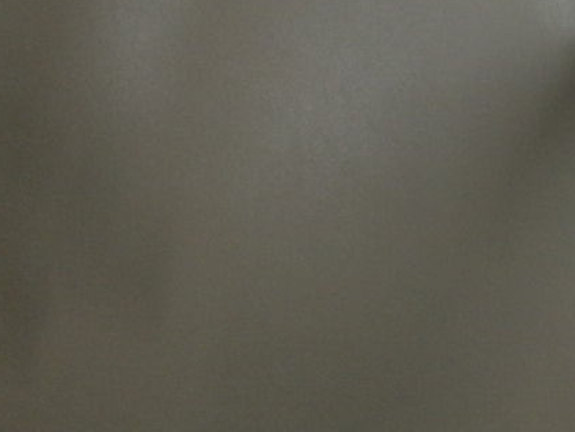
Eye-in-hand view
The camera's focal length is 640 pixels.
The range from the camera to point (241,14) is 28.9 cm.
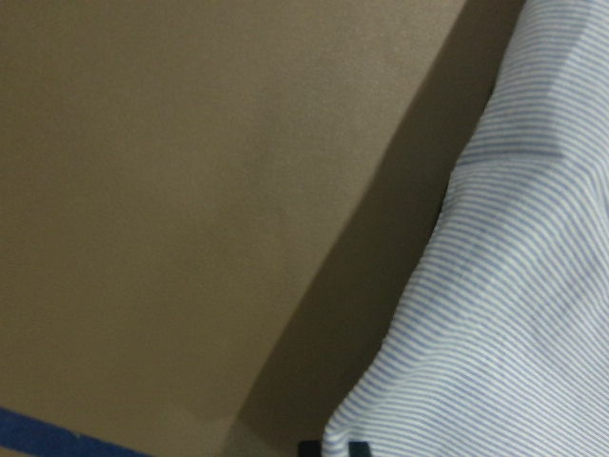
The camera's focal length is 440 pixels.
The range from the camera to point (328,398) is 16.6 cm.
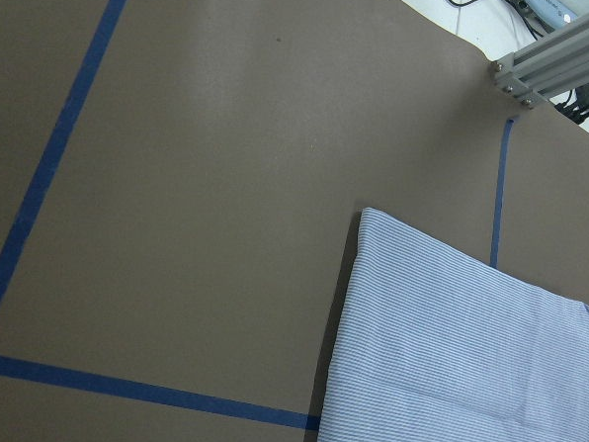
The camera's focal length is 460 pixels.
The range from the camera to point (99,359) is 27.4 cm.
